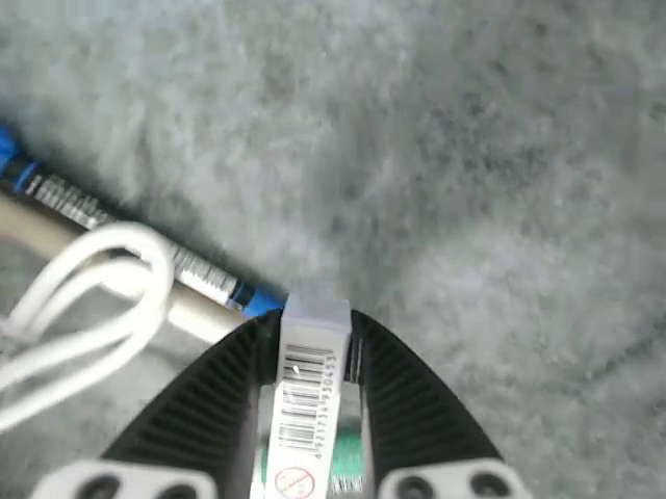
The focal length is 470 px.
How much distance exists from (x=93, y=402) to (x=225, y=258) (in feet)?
0.28

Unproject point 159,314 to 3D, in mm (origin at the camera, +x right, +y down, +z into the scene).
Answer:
(-56, 20, 143)

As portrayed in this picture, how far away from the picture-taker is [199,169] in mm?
134

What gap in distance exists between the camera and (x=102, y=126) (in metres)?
0.13

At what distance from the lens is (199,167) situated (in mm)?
134

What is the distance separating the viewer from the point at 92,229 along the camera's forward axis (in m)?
0.14

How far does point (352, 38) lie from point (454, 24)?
25 mm

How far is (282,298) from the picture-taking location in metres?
0.15

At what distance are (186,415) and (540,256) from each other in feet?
0.37

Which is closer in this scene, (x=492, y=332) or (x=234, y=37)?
(x=234, y=37)

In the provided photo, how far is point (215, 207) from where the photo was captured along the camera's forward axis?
140 millimetres

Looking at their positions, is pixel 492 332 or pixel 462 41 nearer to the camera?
pixel 462 41

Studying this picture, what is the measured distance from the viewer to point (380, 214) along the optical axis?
14.0 centimetres

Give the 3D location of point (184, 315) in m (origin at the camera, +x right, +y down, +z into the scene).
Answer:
(-0.050, 0.021, 0.148)

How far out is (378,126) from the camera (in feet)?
0.42

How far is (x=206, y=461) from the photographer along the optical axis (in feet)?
0.27

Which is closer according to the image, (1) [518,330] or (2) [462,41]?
(2) [462,41]

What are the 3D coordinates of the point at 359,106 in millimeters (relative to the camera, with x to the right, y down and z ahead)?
(4, -38, 126)

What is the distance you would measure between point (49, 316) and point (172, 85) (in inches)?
2.93

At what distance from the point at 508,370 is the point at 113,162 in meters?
0.14

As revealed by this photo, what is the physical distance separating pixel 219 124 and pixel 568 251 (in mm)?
110
